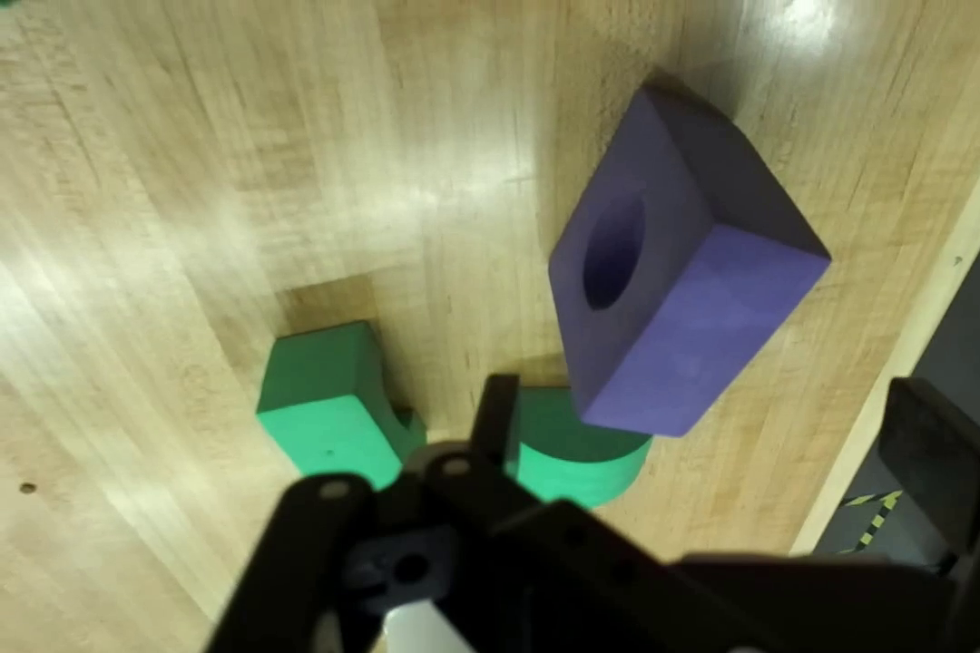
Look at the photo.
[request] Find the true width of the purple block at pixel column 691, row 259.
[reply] 3.5 inches
